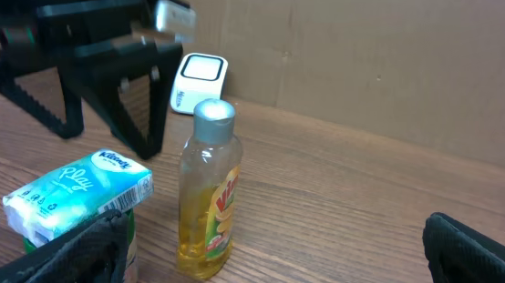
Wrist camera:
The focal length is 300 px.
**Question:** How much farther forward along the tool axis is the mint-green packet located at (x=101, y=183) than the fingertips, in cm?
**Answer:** 7.0 centimetres

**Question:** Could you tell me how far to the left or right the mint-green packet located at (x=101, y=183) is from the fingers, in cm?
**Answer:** Left 10.8 centimetres

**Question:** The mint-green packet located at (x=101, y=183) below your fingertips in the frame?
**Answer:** No

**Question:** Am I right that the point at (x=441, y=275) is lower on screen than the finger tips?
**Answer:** Yes

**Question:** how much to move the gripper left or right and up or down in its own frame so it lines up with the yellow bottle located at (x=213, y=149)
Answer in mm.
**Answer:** Left 52 millimetres / down 43 millimetres

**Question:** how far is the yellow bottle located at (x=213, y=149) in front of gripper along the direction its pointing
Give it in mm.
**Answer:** 120 millimetres

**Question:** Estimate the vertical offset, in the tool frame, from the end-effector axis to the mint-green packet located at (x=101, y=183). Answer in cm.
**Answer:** Down 3.7 centimetres

